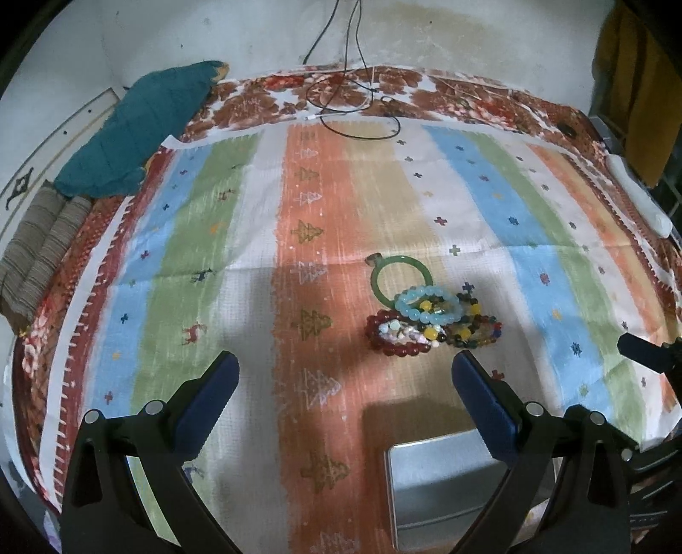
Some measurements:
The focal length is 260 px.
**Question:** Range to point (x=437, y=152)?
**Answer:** That's 46.7 cm.

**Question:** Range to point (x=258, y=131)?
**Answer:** That's 51.3 cm.

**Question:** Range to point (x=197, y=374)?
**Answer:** That's 23.4 cm.

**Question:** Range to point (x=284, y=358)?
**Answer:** That's 24.6 cm.

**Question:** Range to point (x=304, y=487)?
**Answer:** That's 17.5 cm.

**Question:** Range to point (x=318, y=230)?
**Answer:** That's 34.3 cm.

